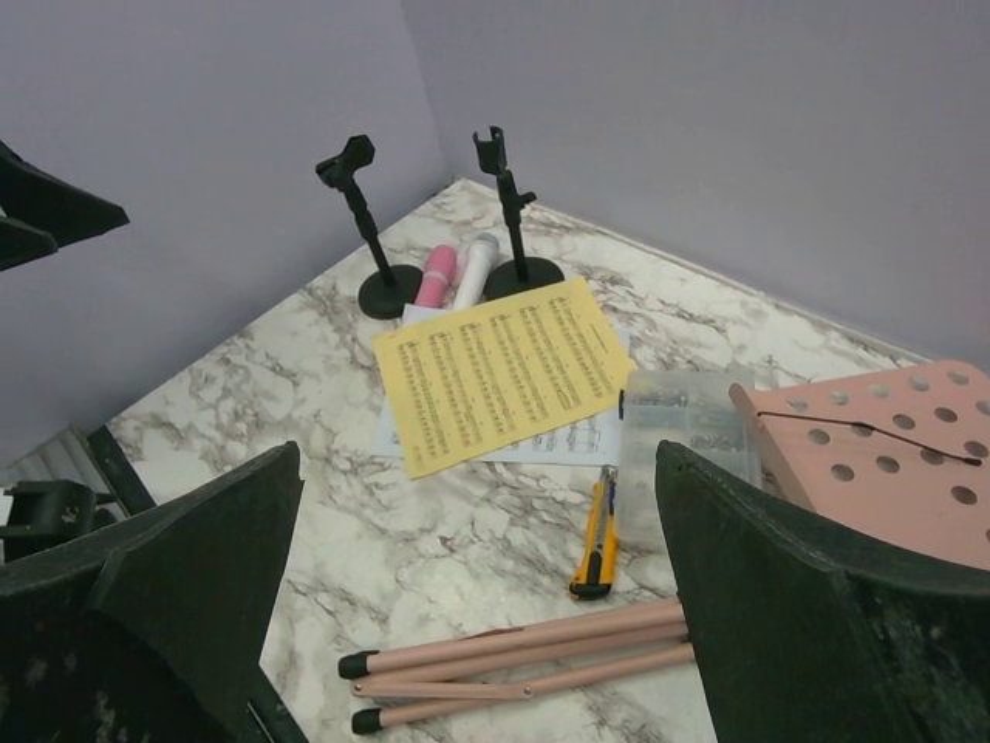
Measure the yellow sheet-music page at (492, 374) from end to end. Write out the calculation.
Real span ~ 29.8 cm
Edges: (392, 408), (615, 334)
Span in pixels = sqrt((615 - 392)**2 + (408 - 334)**2) = 235 px
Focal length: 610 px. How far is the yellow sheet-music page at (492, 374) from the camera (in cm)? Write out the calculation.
Depth = focal length * real span / span in pixels = 610 * 29.8 / 235 = 77.4 cm
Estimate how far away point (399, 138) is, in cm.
103.6
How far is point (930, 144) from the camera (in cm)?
54.8
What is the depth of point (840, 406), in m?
0.605
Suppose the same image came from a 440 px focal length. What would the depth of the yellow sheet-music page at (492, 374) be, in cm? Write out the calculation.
Depth = focal length * real span / span in pixels = 440 * 29.8 / 235 = 55.8 cm
